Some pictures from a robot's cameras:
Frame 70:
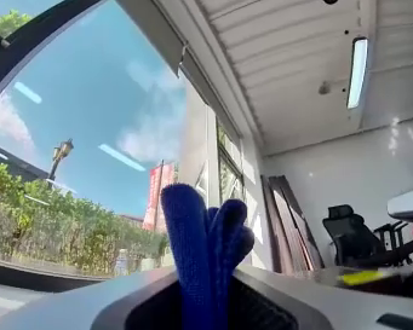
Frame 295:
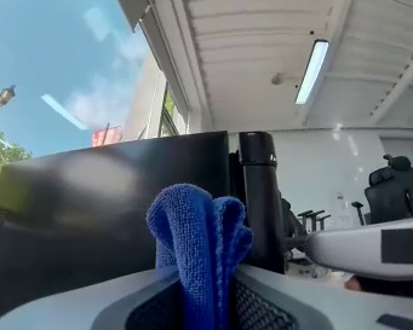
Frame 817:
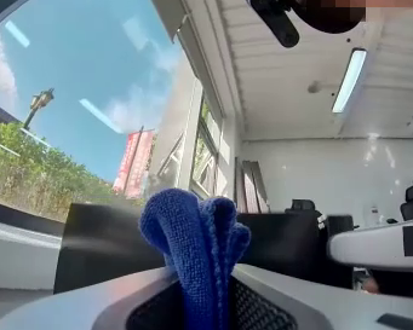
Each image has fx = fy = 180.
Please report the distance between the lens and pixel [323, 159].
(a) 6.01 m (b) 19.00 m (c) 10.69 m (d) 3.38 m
d
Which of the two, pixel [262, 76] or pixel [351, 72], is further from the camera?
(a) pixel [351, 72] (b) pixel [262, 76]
b
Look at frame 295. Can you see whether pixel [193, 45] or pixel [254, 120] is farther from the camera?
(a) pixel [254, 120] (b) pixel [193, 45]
a
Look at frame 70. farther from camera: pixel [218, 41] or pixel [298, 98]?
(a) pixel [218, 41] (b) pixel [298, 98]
b
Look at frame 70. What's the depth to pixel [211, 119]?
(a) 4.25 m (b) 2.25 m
b
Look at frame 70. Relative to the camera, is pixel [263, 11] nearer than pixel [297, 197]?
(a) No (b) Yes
b
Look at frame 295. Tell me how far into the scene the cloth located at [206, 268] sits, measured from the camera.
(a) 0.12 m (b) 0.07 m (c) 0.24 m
b
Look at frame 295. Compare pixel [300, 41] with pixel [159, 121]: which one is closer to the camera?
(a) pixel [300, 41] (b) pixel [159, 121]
b
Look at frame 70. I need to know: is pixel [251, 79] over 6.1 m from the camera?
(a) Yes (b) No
b
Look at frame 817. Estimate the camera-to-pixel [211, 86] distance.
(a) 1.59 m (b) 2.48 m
b
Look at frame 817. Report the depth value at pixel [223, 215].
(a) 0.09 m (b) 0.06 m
a
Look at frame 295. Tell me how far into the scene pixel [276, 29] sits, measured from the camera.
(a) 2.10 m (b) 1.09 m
a
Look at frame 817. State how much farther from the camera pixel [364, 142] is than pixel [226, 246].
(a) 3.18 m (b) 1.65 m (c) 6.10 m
a
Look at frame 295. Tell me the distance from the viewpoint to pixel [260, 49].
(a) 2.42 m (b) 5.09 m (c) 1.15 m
a
